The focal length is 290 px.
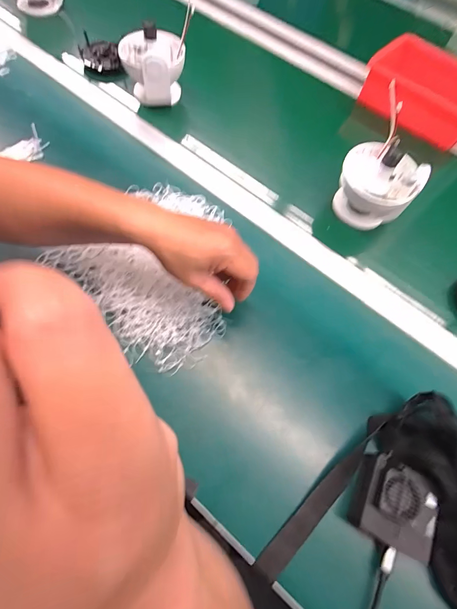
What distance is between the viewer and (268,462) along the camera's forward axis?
39.5 cm

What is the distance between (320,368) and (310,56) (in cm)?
73.7

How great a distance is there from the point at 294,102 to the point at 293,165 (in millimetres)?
156

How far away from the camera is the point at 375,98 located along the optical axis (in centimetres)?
62.2

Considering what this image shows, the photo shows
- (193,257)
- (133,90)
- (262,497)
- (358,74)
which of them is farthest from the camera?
(358,74)

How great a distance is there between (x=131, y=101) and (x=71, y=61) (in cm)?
18.0

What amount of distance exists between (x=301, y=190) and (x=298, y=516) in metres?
0.814

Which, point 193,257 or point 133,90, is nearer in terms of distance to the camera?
point 193,257

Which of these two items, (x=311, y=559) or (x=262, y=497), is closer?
(x=311, y=559)

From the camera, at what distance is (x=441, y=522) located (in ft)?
0.998

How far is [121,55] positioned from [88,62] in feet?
0.492

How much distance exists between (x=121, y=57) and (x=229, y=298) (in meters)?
0.518

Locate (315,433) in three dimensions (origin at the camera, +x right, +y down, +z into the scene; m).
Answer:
(0.117, 0.173, 0.393)

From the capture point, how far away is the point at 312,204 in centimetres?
89.1

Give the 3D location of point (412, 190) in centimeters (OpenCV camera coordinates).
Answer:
(27.1, -16.8, 43.1)

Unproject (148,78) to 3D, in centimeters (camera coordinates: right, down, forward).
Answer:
(-14.4, -40.7, 52.6)

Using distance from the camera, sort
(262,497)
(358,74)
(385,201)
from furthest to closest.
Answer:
(358,74), (385,201), (262,497)

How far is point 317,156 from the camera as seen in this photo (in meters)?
0.793

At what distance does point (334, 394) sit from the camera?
0.403m

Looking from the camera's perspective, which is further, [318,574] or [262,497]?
[262,497]

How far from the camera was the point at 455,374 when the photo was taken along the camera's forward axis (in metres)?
0.392

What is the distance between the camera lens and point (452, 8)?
84.7 cm

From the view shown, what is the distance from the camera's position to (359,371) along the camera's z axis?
0.401 m
